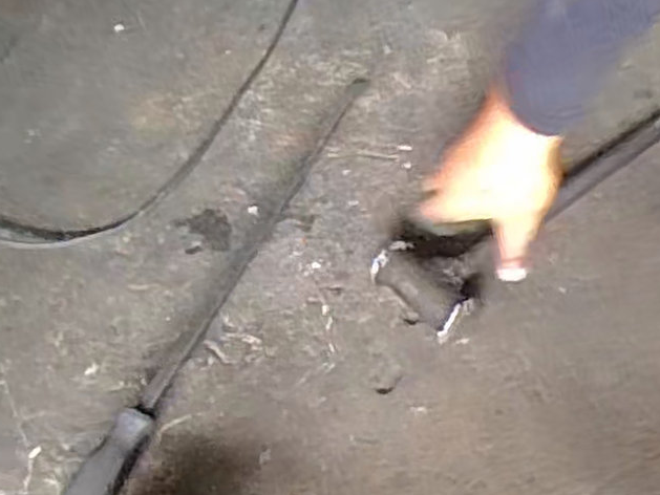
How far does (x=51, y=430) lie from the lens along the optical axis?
0.628 metres

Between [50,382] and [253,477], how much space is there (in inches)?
7.75

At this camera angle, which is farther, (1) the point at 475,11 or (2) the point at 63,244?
(1) the point at 475,11

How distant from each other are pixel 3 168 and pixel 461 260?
469 mm

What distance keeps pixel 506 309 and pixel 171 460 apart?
0.304 metres

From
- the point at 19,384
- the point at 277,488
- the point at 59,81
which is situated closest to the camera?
the point at 277,488

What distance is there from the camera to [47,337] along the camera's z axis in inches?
26.90

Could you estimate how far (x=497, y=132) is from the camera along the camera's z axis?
0.563 meters

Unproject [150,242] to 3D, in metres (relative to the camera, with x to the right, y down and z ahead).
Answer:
(-0.167, -0.004, 0.740)

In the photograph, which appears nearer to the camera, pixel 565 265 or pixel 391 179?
pixel 565 265

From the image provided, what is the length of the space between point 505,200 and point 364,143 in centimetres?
26.1

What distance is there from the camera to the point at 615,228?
72.1 cm

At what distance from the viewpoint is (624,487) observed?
0.560m

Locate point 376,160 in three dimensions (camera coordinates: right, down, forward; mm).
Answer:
(48, -88, 794)

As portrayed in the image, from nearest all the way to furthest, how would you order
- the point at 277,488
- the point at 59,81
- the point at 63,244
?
the point at 277,488 < the point at 63,244 < the point at 59,81

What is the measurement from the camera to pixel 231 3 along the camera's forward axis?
38.28 inches

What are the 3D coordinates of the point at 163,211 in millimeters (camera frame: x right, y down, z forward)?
(-159, -34, 761)

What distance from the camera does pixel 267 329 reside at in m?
0.675

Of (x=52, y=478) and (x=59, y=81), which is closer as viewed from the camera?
(x=52, y=478)

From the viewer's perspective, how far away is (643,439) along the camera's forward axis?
1.912ft

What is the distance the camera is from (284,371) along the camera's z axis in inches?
25.43

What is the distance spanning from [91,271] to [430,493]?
370 mm
